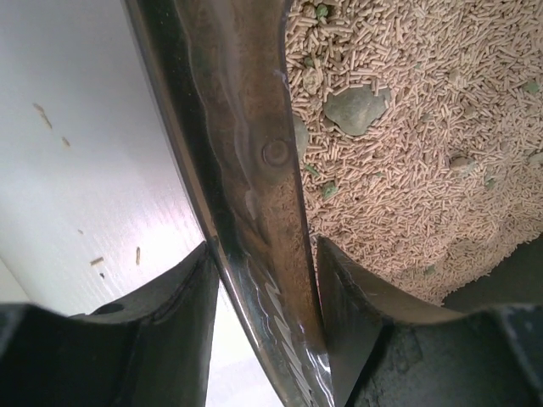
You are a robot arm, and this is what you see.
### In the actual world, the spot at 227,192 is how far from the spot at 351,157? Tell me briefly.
About 94 mm.

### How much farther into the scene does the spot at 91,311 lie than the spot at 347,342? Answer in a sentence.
I'd say 104 mm.

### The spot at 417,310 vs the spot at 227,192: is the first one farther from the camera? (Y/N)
N

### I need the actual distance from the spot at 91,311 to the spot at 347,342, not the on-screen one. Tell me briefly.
164 mm

